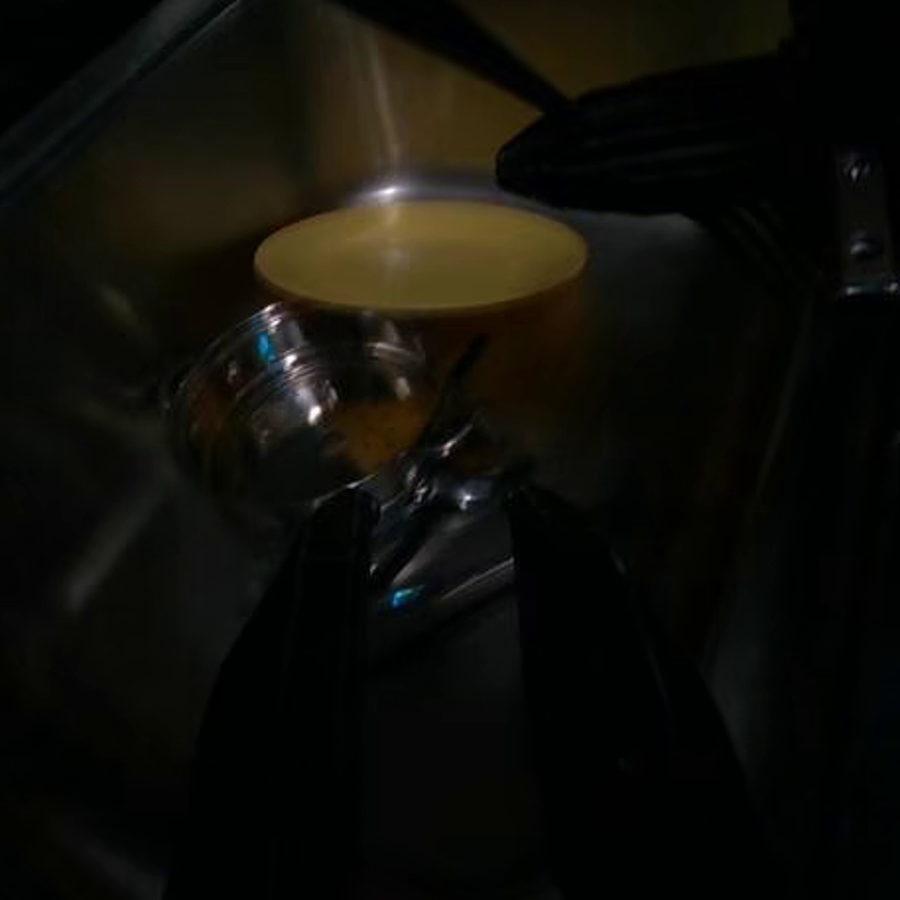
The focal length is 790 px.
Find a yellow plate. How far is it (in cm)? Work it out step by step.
Position in the image: (406, 255)
Edge pixels: (257, 257), (585, 257)
Apparent size = 585 - 257 = 328 px
Actual size ~ 21.3 cm
Distance = focal length * actual size / apparent size = 790 * 21.3 / 328 = 51.3 cm
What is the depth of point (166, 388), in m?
0.513
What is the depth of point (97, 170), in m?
0.434
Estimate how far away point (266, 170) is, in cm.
53.8
